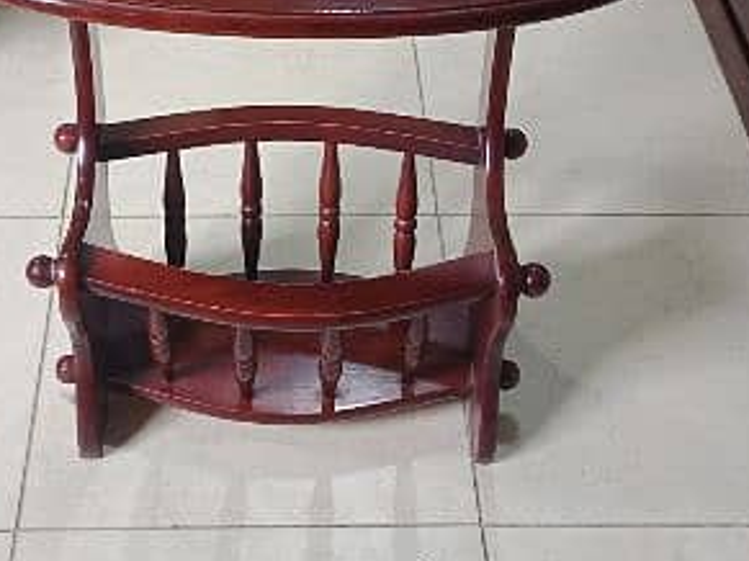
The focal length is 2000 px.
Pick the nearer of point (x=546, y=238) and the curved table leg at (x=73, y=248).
the curved table leg at (x=73, y=248)

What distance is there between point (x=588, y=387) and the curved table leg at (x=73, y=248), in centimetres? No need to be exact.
50 centimetres

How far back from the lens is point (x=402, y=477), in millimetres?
1777 millimetres

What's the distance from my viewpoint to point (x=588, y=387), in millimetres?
1843 millimetres

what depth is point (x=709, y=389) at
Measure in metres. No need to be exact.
1.84 metres

